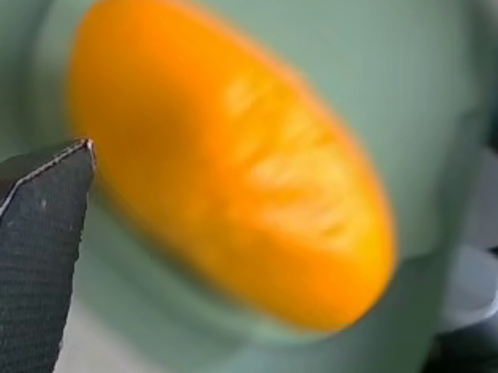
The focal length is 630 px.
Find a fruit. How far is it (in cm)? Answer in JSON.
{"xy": [225, 162], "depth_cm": 14.6}
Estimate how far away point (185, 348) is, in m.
0.175
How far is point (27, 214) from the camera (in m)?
0.074
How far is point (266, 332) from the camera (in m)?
0.190
